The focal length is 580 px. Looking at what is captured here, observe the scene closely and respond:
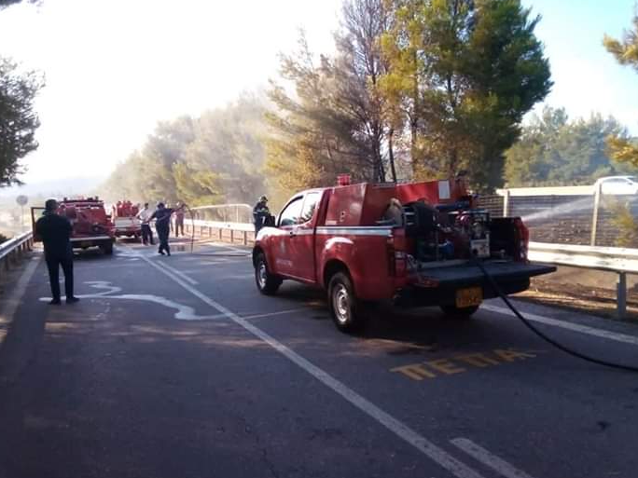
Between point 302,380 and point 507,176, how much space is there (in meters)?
13.6

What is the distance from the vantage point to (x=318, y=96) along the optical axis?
1808 cm

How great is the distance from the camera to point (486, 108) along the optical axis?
545 inches

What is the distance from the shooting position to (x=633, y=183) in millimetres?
10961

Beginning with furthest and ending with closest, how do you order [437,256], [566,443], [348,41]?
[348,41] > [437,256] > [566,443]

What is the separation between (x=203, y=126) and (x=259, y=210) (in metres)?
27.4

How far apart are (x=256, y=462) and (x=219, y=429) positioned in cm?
65

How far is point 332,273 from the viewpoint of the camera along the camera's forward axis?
24.4 feet

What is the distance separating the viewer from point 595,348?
607 cm

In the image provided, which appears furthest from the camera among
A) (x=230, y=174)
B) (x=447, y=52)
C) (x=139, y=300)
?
(x=230, y=174)

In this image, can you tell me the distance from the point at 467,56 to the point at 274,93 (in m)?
6.84

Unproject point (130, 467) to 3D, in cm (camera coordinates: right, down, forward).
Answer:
(-121, 147, 374)

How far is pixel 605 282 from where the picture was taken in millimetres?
9879

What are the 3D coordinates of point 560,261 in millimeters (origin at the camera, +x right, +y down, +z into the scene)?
(3526, 327, 8573)

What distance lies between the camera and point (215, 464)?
3.74 m

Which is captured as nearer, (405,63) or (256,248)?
(256,248)

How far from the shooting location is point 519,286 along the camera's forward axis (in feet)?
22.5

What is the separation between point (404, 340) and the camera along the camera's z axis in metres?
6.67

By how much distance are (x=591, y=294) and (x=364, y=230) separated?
4.55m

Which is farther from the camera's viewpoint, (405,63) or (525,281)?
(405,63)

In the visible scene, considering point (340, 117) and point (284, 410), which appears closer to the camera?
point (284, 410)

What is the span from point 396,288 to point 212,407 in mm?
2360

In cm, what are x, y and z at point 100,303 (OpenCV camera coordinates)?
(-368, 108, 978)
